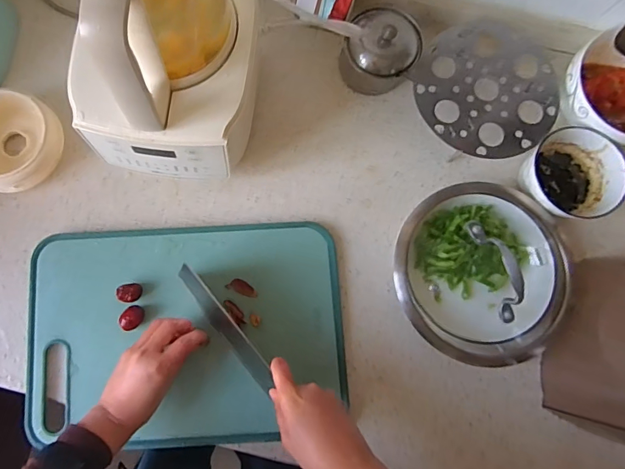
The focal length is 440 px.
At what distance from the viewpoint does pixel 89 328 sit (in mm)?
473

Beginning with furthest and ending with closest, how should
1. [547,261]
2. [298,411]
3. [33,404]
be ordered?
[547,261] > [33,404] > [298,411]

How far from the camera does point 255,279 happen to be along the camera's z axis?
51.4cm

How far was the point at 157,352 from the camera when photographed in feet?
1.39

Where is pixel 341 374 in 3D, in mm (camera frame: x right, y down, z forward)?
(29, 160, 517)

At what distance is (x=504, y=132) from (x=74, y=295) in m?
0.54

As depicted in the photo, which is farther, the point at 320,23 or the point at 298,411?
the point at 320,23

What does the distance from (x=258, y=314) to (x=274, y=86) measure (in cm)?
28.7

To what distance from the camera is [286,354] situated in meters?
0.51

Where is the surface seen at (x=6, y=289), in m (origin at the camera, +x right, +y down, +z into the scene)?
(-0.364, 0.067, 0.472)

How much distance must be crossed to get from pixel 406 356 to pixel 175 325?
274 mm

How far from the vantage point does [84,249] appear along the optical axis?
1.593 ft

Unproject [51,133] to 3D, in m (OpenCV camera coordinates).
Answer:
(-0.309, -0.120, 0.473)

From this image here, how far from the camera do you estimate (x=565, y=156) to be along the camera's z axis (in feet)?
1.98

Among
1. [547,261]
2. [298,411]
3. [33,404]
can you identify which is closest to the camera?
[298,411]

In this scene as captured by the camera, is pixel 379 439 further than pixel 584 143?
No

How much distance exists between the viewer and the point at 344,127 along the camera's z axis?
1.885ft

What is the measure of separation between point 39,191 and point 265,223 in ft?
0.94

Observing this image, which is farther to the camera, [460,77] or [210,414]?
[460,77]

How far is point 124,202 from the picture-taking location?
51.0cm

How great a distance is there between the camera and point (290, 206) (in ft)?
1.80

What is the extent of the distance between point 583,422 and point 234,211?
0.46m

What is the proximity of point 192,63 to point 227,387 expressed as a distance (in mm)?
347
